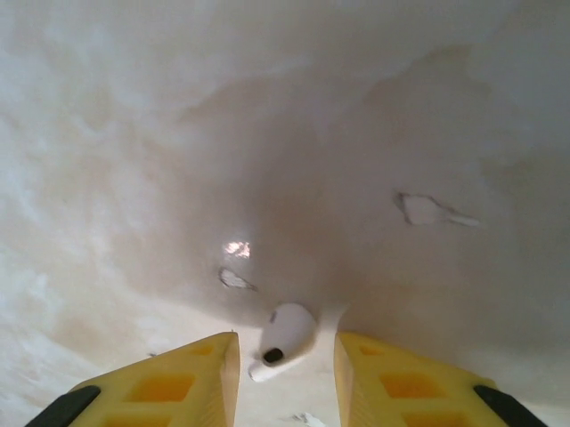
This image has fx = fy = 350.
**Question:** So how far away from us is the point at 129,110 in this picture?
**Answer:** 8.4 cm or so.

**Question:** Is the point at 100,193 or is the point at 62,300 the farther one from the camera?
**Answer:** I'd go with the point at 62,300.

**Question:** Estimate the camera's range to the table at 267,133.
**Answer:** It's roughly 7.6 cm from the lens.

**Question:** Depth to the point at 434,386, please.
**Answer:** 6.7 cm from the camera.

**Question:** Quick sanity check: the point at 215,336 more than 13 cm out from the camera? Write 1 for yes and 0 for no.
**Answer:** 0

**Question:** What's the distance to the point at 257,173 from the camera position?
**Answer:** About 8.0 cm.

**Question:** Measure the straight-line distance from the table at 267,133 to the point at 100,193.
**Answer:** Looks like 5.4 cm.

